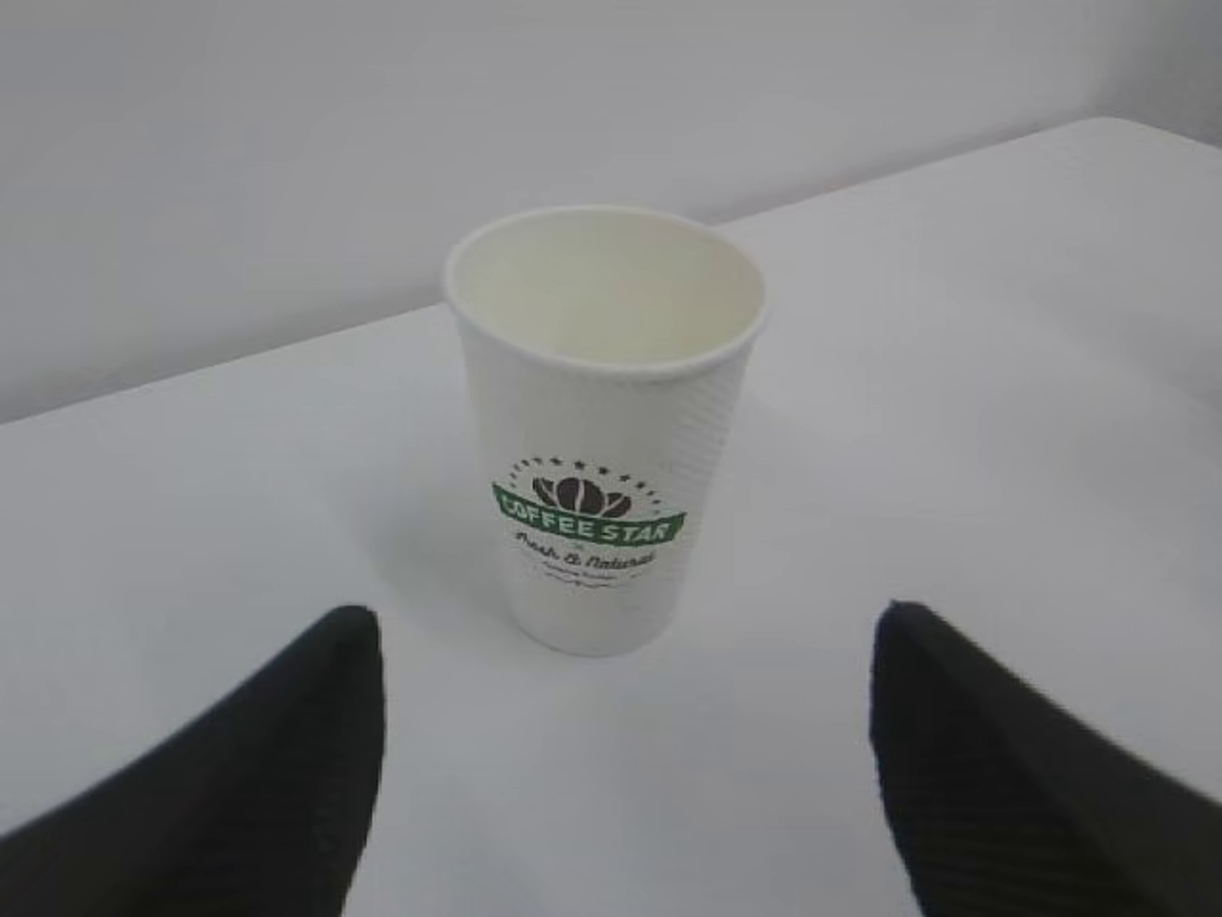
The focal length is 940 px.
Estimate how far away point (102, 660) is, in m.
0.284
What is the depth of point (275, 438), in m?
0.376
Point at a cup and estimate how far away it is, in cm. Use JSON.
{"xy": [606, 423], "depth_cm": 22.0}
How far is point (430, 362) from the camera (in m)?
0.425
